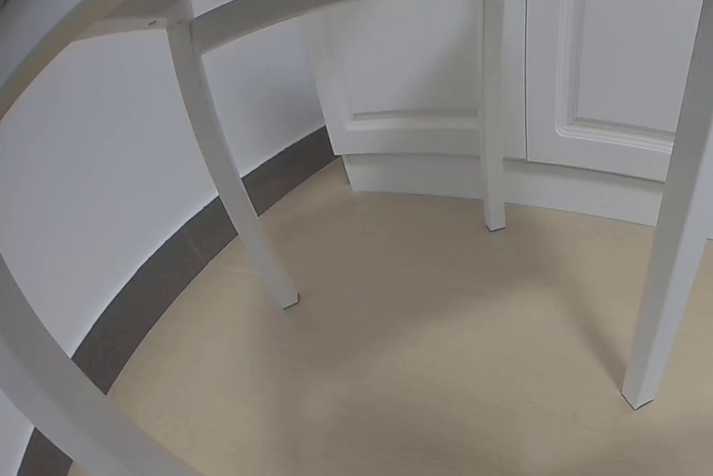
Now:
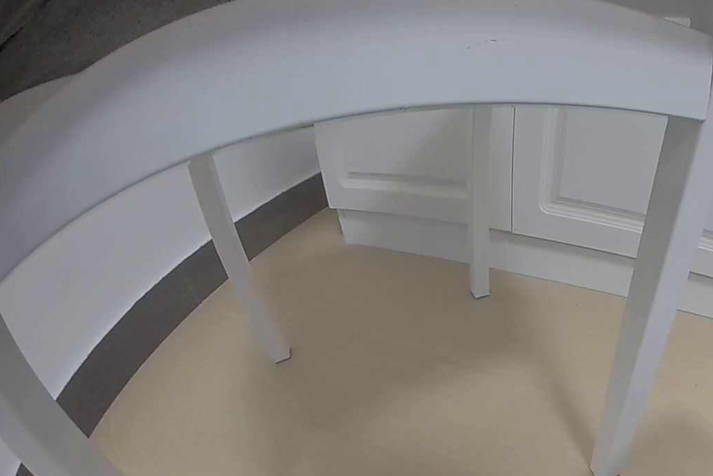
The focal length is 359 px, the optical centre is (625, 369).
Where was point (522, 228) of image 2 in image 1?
[538, 156]
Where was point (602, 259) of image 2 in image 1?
[625, 184]
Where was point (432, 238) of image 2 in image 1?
[443, 176]
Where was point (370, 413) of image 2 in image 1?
[383, 349]
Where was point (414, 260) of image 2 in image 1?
[425, 200]
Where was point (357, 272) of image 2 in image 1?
[366, 217]
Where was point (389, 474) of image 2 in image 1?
[404, 408]
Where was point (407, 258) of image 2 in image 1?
[417, 200]
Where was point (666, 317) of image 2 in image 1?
out of view
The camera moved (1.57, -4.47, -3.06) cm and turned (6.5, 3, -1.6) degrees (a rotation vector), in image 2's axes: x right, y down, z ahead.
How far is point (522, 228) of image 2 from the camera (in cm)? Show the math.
Match in image 1: (538, 156)
Lens distortion: too large to triangulate
Estimated depth ≈ 55.2 cm
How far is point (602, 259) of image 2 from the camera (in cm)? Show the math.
Match in image 1: (625, 184)
Lens distortion: too large to triangulate
Estimated depth ≈ 58.6 cm
